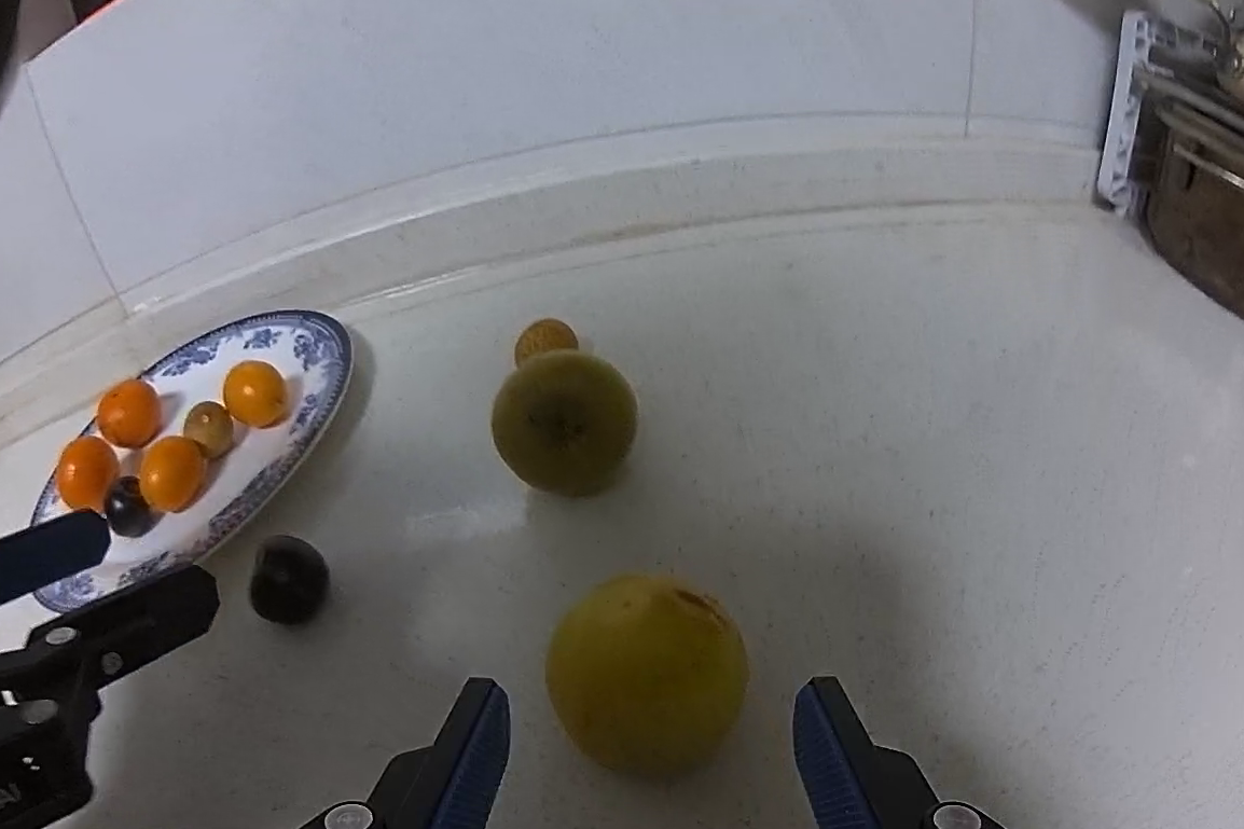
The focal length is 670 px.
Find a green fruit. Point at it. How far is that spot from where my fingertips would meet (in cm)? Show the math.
Where the fingertips would meet: pixel (657, 694), depth ≈ 12.9 cm
Green fruit: pixel (644, 664), depth ≈ 13.6 cm
Forward = object depth − fingertip depth = 13.6 − 12.9 = 0.7 cm
Right of the fingertips ≈ -0.3 cm
Down from the fingertips ≈ -0.5 cm
Distance = √(forward² + right² + down²) = √(0.7² + (-0.3)² + (-0.5)²) = 0.9 cm
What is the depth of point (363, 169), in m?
0.316
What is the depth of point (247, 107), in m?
0.266
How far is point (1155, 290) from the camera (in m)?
0.302
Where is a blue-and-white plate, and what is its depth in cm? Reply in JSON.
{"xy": [308, 347], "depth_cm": 30.8}
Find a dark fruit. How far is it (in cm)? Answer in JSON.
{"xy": [291, 577], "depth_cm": 19.1}
